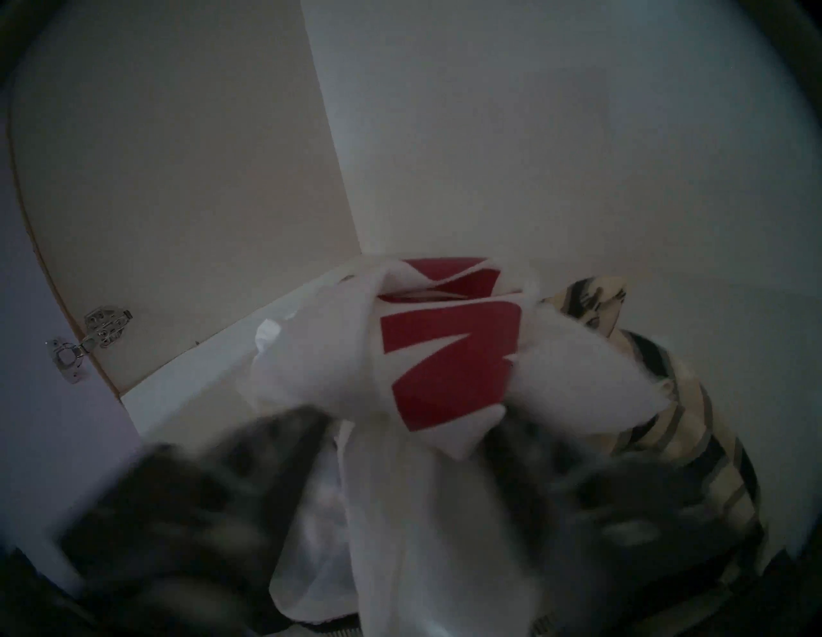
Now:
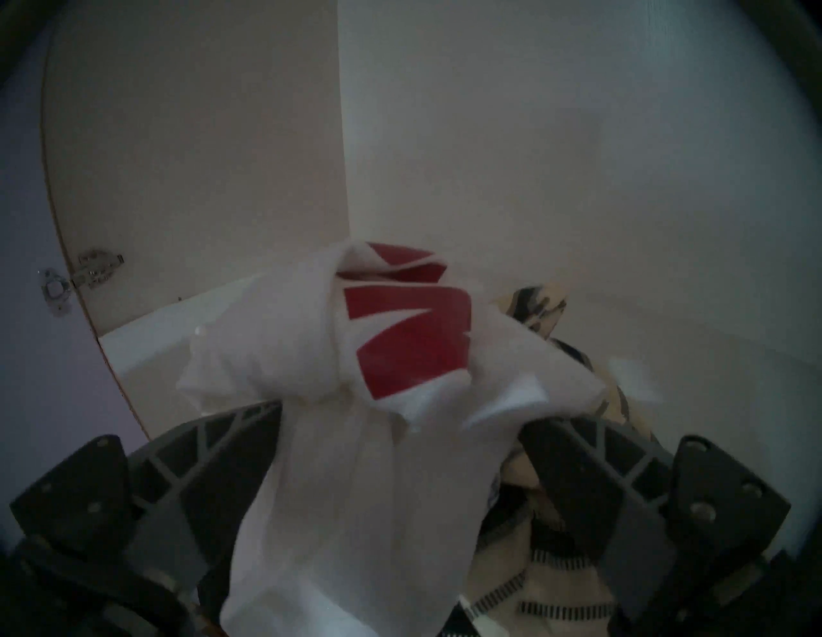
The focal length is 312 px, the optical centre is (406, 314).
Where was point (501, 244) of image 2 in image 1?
[519, 230]
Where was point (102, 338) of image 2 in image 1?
[123, 397]
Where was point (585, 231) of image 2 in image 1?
[610, 201]
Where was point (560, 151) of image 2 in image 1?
[567, 119]
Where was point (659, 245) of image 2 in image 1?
[692, 204]
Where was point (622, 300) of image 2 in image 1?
[662, 270]
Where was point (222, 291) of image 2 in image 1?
[237, 328]
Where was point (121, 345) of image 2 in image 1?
[144, 402]
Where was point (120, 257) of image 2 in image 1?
[127, 313]
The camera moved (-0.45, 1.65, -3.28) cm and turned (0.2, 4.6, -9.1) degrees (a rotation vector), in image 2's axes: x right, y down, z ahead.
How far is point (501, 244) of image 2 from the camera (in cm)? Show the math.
In image 1: (519, 230)
Lens distortion: small
Corrected for the turn = (519, 230) rotated by (-0.2, -4.6, 9.1) degrees = (503, 250)
Shift in y = 250 - 244 = 6 px, too small to triangulate
Depth by eye: about 52.2 cm
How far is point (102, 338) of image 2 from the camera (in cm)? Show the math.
In image 1: (123, 397)
Lens distortion: too large to triangulate
Depth by eye: about 36.7 cm
